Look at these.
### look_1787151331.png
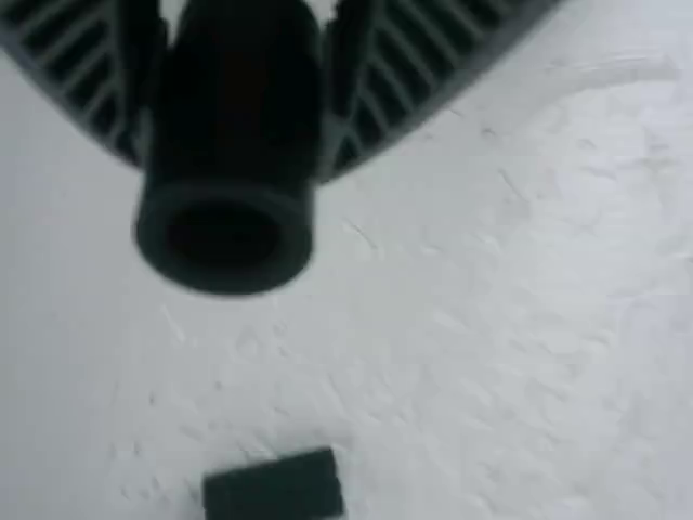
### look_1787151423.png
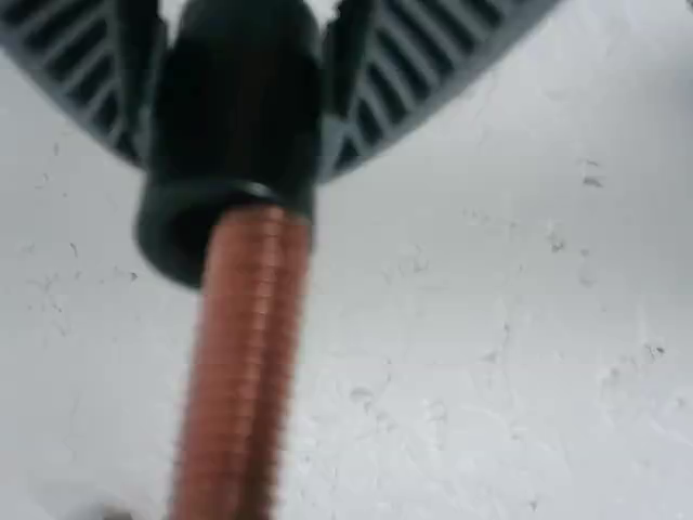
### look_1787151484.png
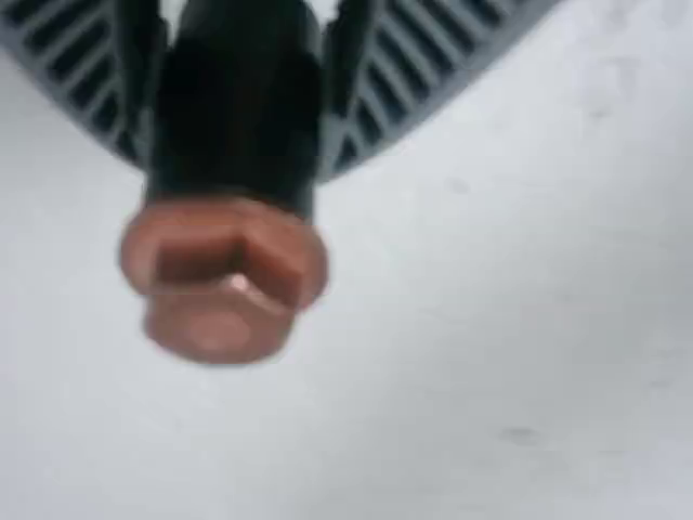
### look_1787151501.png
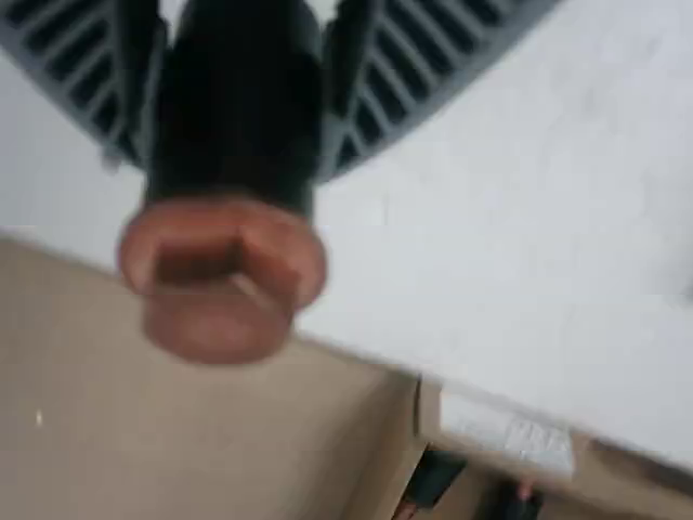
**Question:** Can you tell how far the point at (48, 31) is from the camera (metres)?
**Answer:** 0.070 metres.

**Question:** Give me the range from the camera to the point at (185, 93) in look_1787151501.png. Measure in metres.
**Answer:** 0.079 metres.

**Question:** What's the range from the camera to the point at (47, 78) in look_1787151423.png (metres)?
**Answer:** 0.086 metres.

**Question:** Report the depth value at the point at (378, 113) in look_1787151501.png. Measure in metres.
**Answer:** 0.079 metres.

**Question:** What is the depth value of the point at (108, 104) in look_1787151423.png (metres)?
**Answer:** 0.095 metres.

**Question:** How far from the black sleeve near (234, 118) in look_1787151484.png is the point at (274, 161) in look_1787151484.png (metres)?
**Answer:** 0.013 metres.

